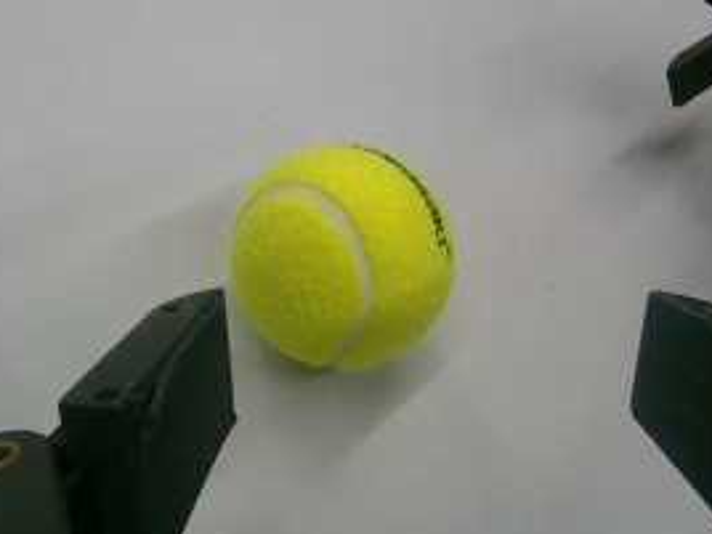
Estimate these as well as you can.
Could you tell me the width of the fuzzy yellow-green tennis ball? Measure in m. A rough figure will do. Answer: 0.06
